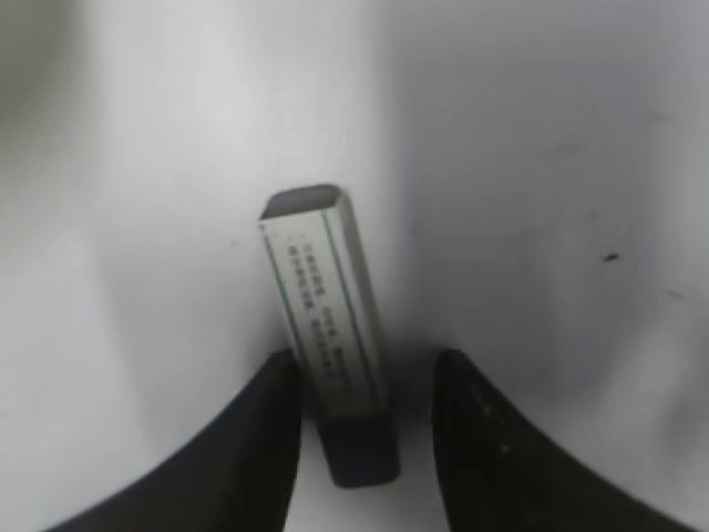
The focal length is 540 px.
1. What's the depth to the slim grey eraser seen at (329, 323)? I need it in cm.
10.7 cm
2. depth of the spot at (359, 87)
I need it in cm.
10.3 cm
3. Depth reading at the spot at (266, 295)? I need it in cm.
12.0 cm
